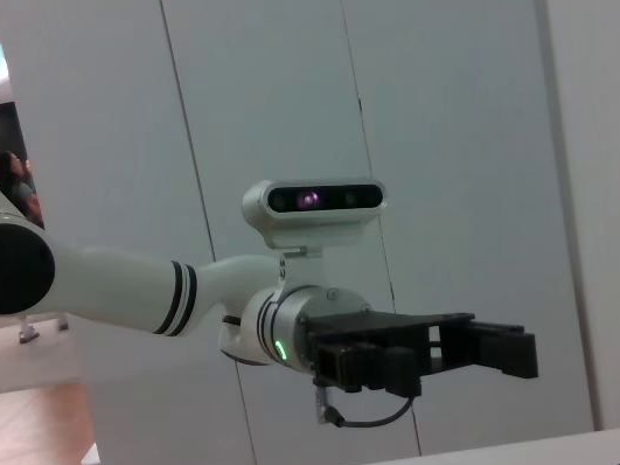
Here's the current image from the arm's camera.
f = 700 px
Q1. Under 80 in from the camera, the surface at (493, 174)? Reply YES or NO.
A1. YES

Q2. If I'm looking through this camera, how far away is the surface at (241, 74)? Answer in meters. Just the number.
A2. 1.436

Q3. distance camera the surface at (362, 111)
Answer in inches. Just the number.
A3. 55.7

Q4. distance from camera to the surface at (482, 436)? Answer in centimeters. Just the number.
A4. 150.6

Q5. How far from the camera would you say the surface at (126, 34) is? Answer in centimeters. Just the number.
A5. 145.3

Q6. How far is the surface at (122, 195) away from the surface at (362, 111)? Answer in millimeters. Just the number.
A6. 537

